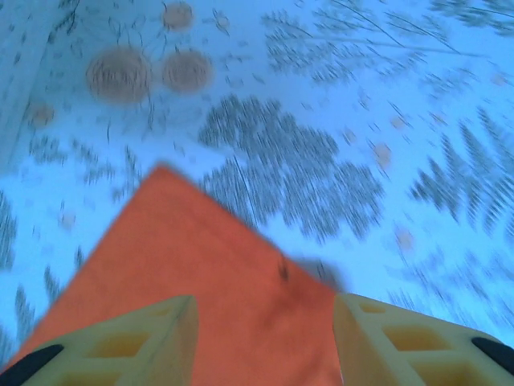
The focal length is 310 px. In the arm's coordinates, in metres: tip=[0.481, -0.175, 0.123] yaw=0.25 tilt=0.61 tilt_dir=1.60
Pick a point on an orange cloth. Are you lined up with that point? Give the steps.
Orange cloth: at (201, 266)
Going straight down, the gripper lands at: (240, 272)
Gap right in the image ≈ -0.024 m
Gap up in the image ≈ 0.004 m
Image right, in the arm's axes = (cos(yaw), sin(yaw)) = (cos(0.25), sin(0.25)) = (0.969, 0.247)
Image up, in the arm's axes = (-sin(yaw), cos(yaw)) = (-0.247, 0.969)
Move = gap right * image right + gap up * image up = -0.024 * (0.969, 0.247) + 0.004 * (-0.247, 0.969) = (-0.024, -0.002) m
New position = tip + move = (0.481, -0.175) + (-0.024, -0.002) = (0.457, -0.177) m
Length of the move = sqrt((-0.024)^2 + (-0.002)^2) = 0.024 m
Lined up (within 0.02 m)? 0.024 >= 0.02, so no
